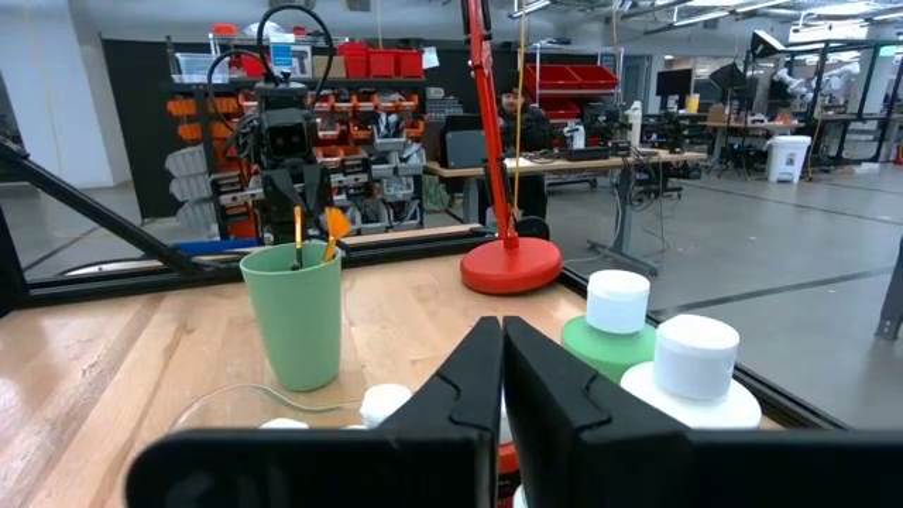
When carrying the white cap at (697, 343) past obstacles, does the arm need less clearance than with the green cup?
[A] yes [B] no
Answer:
A
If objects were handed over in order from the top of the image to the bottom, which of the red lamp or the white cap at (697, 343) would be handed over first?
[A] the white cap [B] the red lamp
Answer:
B
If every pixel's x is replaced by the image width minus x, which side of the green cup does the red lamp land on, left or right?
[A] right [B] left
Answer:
B
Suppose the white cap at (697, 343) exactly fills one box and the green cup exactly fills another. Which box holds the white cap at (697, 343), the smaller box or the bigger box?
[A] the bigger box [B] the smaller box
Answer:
B
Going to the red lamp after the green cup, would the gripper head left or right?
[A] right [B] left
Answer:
A
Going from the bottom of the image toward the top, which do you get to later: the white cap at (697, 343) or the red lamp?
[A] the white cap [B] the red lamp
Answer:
B
